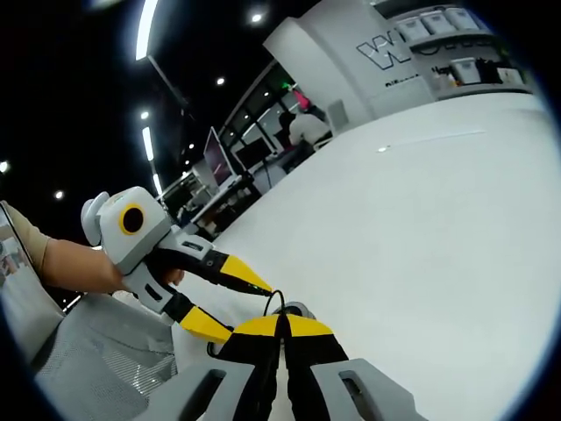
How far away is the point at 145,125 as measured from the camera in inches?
72.66

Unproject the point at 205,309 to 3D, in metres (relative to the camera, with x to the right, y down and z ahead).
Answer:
(-0.127, 0.142, 0.261)

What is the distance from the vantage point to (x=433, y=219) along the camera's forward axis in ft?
0.467

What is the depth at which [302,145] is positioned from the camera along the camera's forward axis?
200.3 centimetres

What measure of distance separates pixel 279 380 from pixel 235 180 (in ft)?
2.154

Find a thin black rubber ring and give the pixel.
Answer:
[273,303]

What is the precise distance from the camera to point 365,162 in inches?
14.94

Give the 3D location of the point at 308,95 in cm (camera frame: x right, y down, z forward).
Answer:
(33.6, -169.1, 202.4)

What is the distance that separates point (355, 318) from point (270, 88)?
3816 mm

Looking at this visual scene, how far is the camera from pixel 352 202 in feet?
0.899

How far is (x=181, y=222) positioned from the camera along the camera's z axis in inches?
124.10

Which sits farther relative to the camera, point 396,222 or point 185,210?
point 185,210

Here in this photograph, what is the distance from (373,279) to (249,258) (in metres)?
0.231

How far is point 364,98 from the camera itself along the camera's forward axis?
1.687 meters

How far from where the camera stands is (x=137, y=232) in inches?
4.86

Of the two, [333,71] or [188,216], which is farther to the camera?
[188,216]

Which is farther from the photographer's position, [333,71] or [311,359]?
[333,71]

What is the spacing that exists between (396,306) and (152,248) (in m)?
0.221
